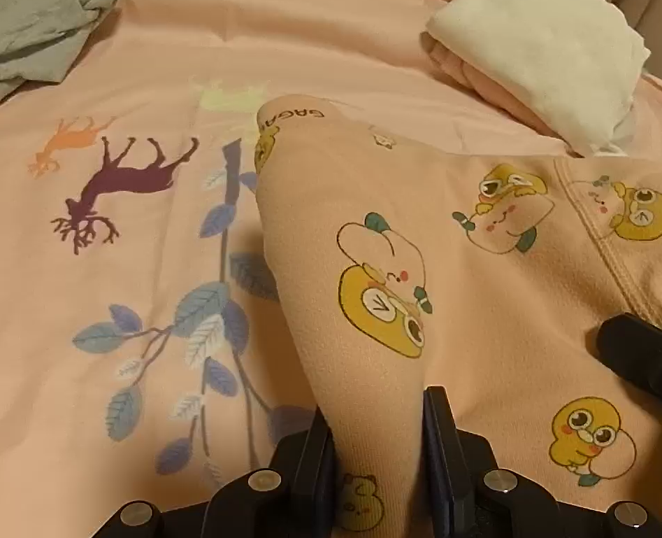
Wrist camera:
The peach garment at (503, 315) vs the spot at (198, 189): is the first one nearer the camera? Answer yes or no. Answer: Yes.
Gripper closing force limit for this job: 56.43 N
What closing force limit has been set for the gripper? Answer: 56.43 N
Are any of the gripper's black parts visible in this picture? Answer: Yes, they are.
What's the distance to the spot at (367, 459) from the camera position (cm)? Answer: Approximately 9.0 cm.
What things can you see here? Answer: A peach printed garment, a patterned sheet, a pale whitish bundle of fabric, a greyish cloth and black gripper parts.
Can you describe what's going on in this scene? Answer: Black gripper jaws are at a peach piece of clothing printed with yellow cartoon characters. It lies over a pale peach sheet decorated with deer and leafy branches, with some other folded or crumpled fabric near the top corners.
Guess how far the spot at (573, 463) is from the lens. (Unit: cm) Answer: Approximately 10.1 cm.
